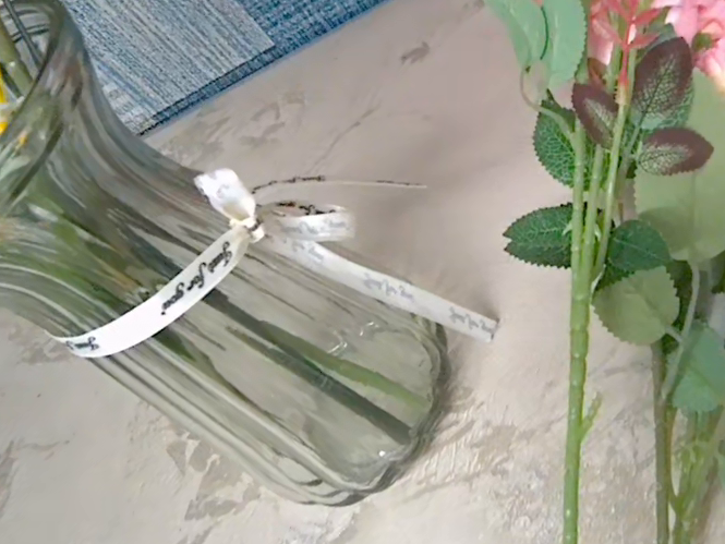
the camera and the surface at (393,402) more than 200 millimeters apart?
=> Yes
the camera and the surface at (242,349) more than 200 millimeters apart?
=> Yes
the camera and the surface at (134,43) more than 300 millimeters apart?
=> Yes
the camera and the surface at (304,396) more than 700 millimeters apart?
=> No
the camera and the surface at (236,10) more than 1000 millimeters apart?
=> No
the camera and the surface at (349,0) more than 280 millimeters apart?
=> Yes
